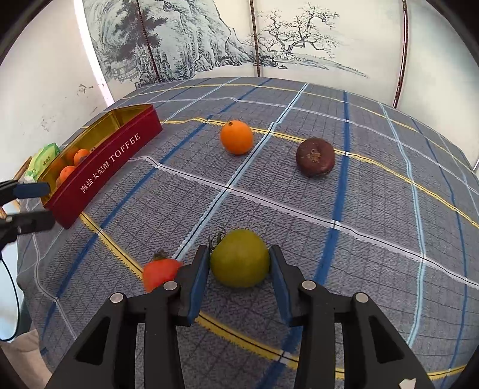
Query: Is the green tomato's width bigger than 10 millimeters?
Result: yes
Query: What's the camera's distance to the tablecloth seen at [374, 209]? Tell me briefly.
Result: That's 143 millimeters.
